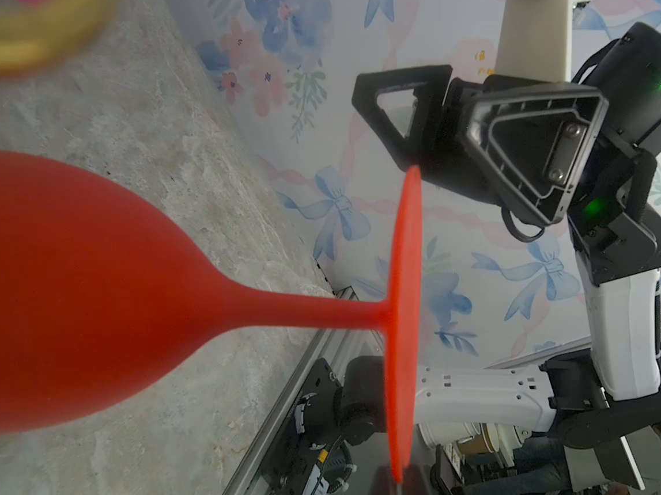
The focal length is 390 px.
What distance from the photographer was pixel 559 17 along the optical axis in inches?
7.64

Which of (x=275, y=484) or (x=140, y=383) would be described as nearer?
(x=140, y=383)

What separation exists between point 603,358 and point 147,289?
0.414 metres

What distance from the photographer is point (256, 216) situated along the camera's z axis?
636 mm

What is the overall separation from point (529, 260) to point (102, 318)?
0.699 m

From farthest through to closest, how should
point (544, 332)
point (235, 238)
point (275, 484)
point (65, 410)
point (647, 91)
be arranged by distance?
point (544, 332), point (235, 238), point (275, 484), point (647, 91), point (65, 410)

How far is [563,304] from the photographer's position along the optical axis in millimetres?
669

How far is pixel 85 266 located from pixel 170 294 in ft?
0.064

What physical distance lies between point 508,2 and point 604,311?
0.856ft

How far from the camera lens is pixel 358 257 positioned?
780 millimetres

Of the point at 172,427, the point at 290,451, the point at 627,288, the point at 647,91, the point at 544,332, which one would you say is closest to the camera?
the point at 647,91

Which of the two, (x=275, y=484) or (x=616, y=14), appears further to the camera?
(x=616, y=14)

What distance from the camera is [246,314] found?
0.114 metres

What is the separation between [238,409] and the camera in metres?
0.469

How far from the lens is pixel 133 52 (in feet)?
1.818

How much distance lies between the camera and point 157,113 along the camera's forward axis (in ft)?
1.794

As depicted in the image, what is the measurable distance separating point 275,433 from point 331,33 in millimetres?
571

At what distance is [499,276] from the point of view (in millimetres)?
694

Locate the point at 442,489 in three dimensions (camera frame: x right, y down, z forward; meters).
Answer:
(0.237, 0.474, 0.760)

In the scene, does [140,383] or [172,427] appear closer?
[140,383]

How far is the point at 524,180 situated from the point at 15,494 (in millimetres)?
377

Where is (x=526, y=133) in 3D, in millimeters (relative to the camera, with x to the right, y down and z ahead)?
(101, -55, 186)

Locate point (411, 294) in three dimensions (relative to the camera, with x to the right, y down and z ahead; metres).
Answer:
(0.019, 0.010, 0.087)
